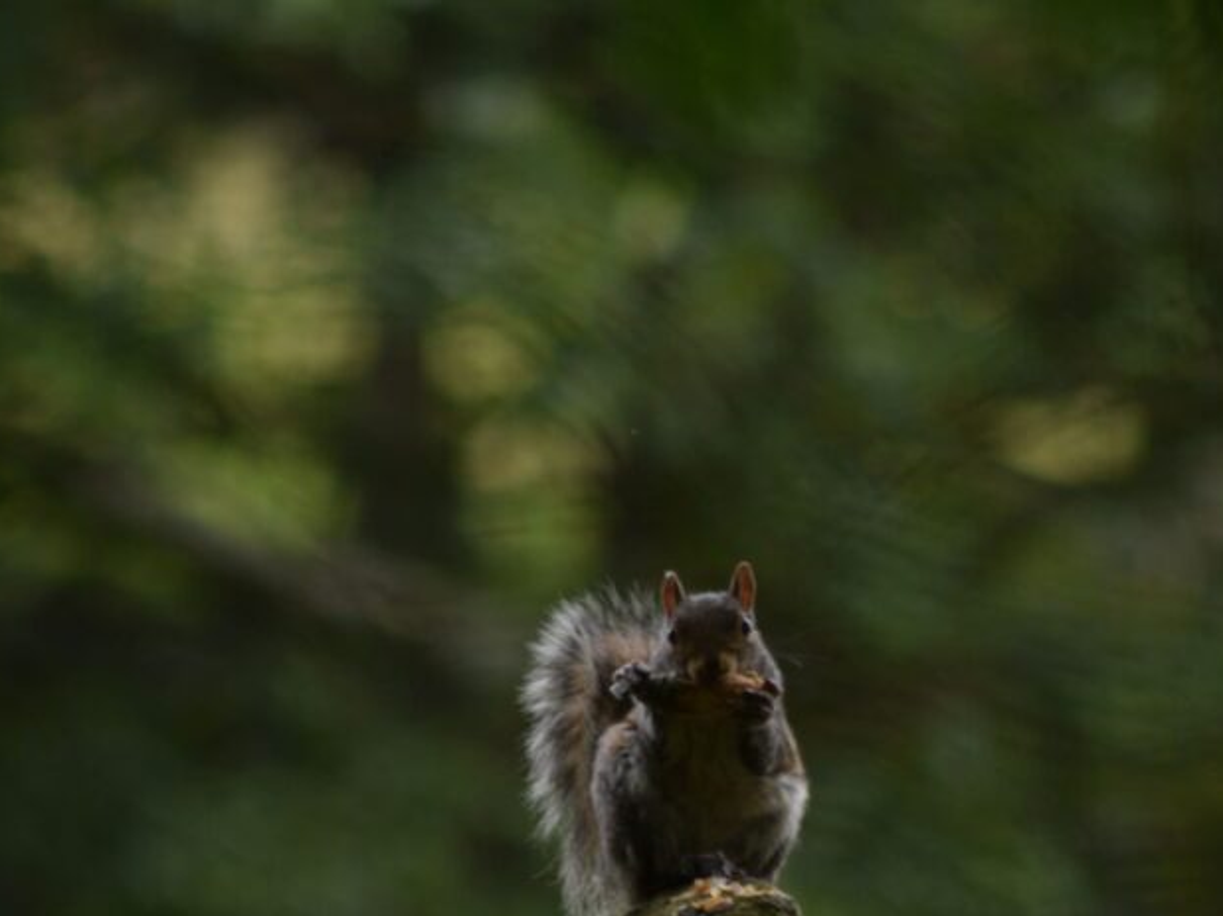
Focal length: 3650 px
The grey squirrel at x=658, y=746 is at a depth of 8.4 ft.
Between the point at x=616, y=786 and the point at x=705, y=93, the lens is nearest to the point at x=705, y=93.
Straight-line distance, the point at x=766, y=74 to the grey squirrel at x=658, y=746: 4.4 ft.
Looking through the camera, the point at x=766, y=74 is about 4.1 ft away.
Along the camera's viewing axis, the point at x=1204, y=250 is 4.3 ft out.
